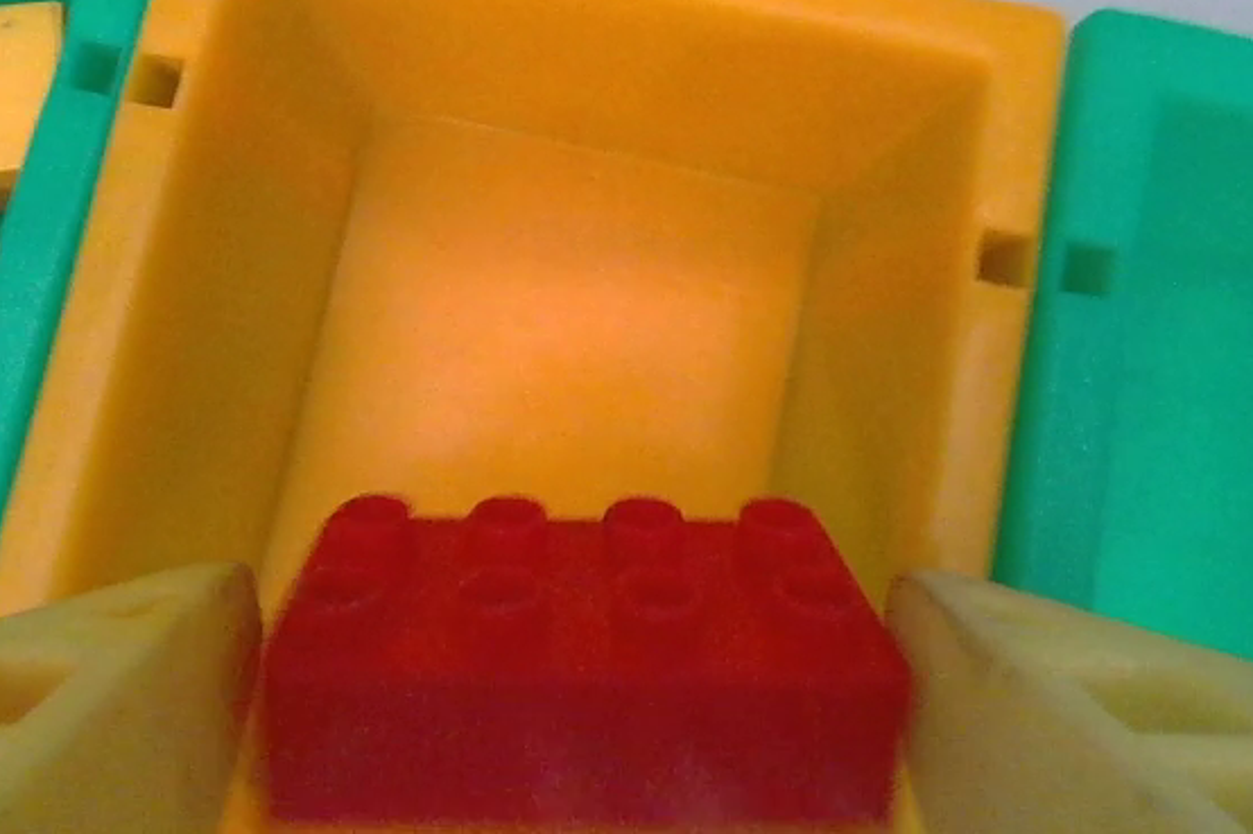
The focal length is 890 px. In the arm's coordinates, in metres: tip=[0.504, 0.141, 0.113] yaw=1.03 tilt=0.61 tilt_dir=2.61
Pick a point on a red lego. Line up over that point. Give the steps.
Red lego: pixel (494, 665)
Where the gripper would land: (576, 609)
Gap right in the picture ≈ -0.007 m
Gap up in the picture ≈ -0.002 m
Picture right, in the arm's axes = (cos(yaw), sin(yaw)) = (cos(1.03), sin(1.03)) = (0.515, 0.857)
Picture up, in the arm's axes = (-sin(yaw), cos(yaw)) = (-0.857, 0.515)
Move = gap right × picture right + gap up × picture up = -0.007 × (0.515, 0.857) + (-0.002) × (-0.857, 0.515) = (-0.002, -0.007) m
New position = tip + move = (0.504, 0.141) + (-0.002, -0.007) = (0.502, 0.134) m
Distance to move = √((-0.002)² + (-0.007)²) = 0.007 m
Already lined up (within 0.02 m)? 0.007 < 0.02, so yes
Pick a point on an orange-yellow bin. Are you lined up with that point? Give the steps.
Orange-yellow bin: pixel (489, 200)
Where the gripper would land: (576, 609)
Gap right in the picture ≈ -0.018 m
Gap up in the picture ≈ 0.065 m
Picture right, in the arm's axes = (cos(yaw), sin(yaw)) = (cos(1.03), sin(1.03)) = (0.515, 0.857)
Picture up, in the arm's axes = (-sin(yaw), cos(yaw)) = (-0.857, 0.515)
Move = gap right × picture right + gap up × picture up = -0.018 × (0.515, 0.857) + 0.065 × (-0.857, 0.515) = (-0.065, 0.018) m
New position = tip + move = (0.504, 0.141) + (-0.065, 0.018) = (0.439, 0.159) m
Distance to move = √((-0.065)² + 0.018²) = 0.067 m
Lined up (within 0.02 m)? 0.067 ≥ 0.02, so no
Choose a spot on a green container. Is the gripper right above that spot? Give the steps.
Green container: pixel (1147, 493)
Where the gripper would land: (576, 609)
Gap right in the picture ≈ 0.118 m
Gap up in the picture ≈ 0.006 m
Picture right, in the arm's axes = (cos(yaw), sin(yaw)) = (cos(1.03), sin(1.03)) = (0.515, 0.857)
Picture up, in the arm's axes = (-sin(yaw), cos(yaw)) = (-0.857, 0.515)
Move = gap right × picture right + gap up × picture up = 0.118 × (0.515, 0.857) + 0.006 × (-0.857, 0.515) = (0.056, 0.104) m
New position = tip + move = (0.504, 0.141) + (0.056, 0.104) = (0.560, 0.245) m
Distance to move = √(0.056² + 0.104²) = 0.118 m
Lined up (within 0.02 m)? 0.118 ≥ 0.02, so no
